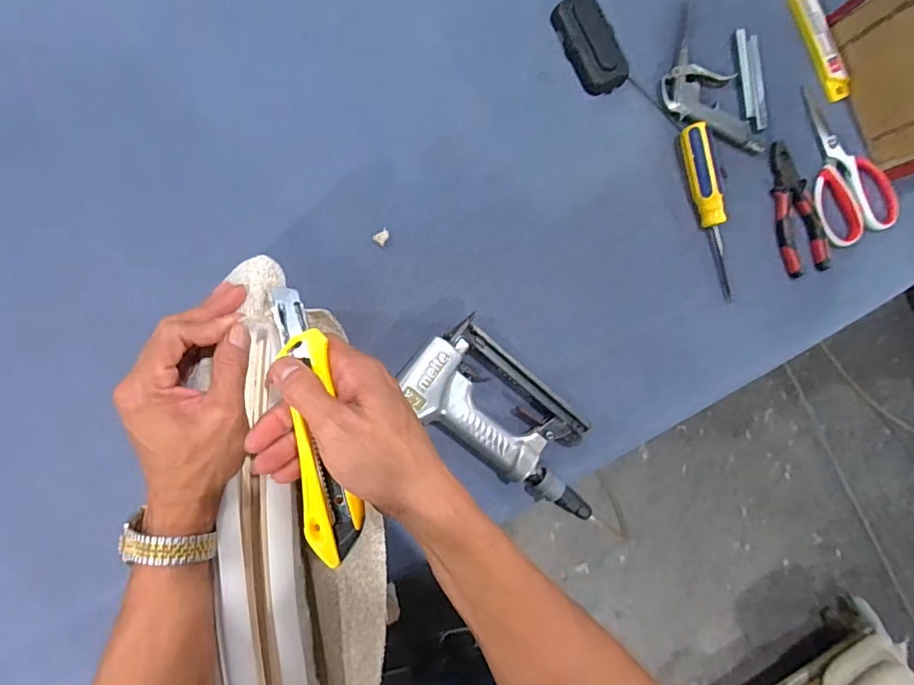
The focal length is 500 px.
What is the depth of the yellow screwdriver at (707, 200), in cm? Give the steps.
Edge pixels: (689, 124), (730, 300)
True size parallel to the image plane ~ 20.0 cm
Apparent size = sqrt((730 - 689)**2 + (300 - 124)**2) = 181 px
Depth = focal length * true size / apparent size = 500 * 20.0 / 181 = 55.2 cm
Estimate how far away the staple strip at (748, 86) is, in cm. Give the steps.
Edge pixels: (744, 28), (759, 132)
True size parallel to the image plane ~ 12.2 cm
Apparent size = sqrt((759 - 744)**2 + (132 - 28)**2) = 105 px
Depth = focal length * true size / apparent size = 500 * 12.2 / 105 = 58.1 cm
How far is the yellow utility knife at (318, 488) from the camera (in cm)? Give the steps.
Edge pixels: (293, 288), (336, 568)
True size parallel to the image plane ~ 17.3 cm
Apparent size = sqrt((336 - 293)**2 + (568 - 288)**2) = 283 px
Depth = focal length * true size / apparent size = 500 * 17.3 / 283 = 30.6 cm
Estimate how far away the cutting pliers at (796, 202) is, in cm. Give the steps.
Edge pixels: (780, 141), (817, 270)
True size parallel to the image plane ~ 15.5 cm
Apparent size = sqrt((817 - 780)**2 + (270 - 141)**2) = 134 px
Depth = focal length * true size / apparent size = 500 * 15.5 / 134 = 57.8 cm
